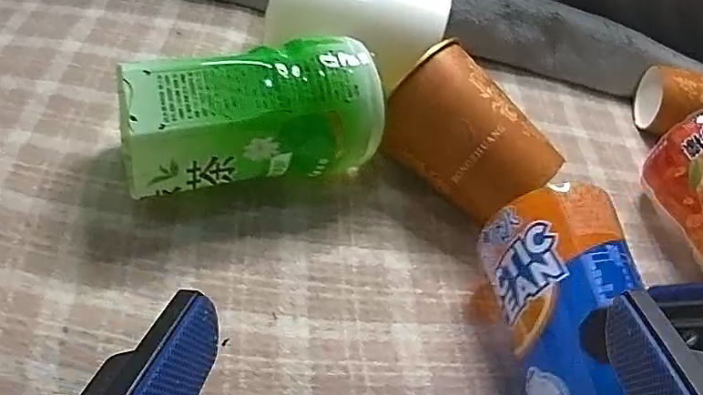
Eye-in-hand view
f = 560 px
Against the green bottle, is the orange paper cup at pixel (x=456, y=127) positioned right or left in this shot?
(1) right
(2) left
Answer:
1
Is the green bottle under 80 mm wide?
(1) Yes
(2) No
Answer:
1
